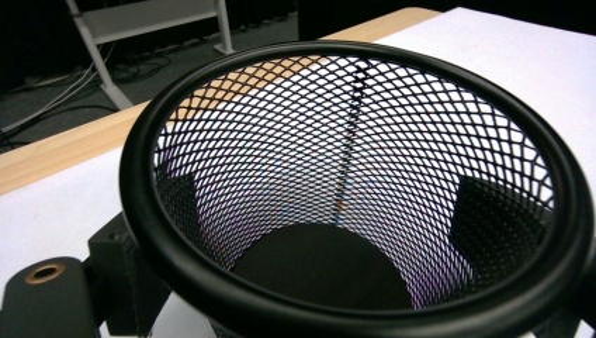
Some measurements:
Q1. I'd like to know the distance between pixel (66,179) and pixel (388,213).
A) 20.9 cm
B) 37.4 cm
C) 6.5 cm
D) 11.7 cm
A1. A) 20.9 cm

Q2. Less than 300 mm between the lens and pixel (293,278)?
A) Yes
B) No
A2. A) Yes

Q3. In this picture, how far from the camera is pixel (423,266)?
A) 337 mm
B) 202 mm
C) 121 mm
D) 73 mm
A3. C) 121 mm

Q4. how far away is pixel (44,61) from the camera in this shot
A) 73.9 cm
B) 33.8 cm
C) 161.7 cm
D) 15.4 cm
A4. C) 161.7 cm

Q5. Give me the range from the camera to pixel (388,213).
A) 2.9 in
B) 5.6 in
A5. B) 5.6 in

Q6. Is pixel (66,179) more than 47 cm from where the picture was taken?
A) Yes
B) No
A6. B) No

